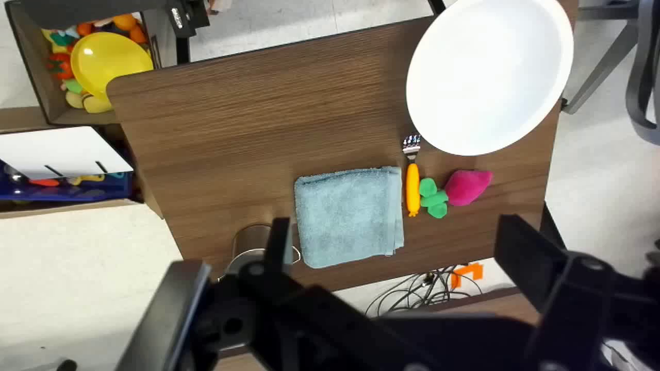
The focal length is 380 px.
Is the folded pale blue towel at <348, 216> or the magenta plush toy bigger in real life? the folded pale blue towel
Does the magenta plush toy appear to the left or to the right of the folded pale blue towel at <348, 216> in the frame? right
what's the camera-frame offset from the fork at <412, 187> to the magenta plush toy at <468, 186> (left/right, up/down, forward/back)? right: 8.1 cm / up: 0.2 cm / back: 2.2 cm
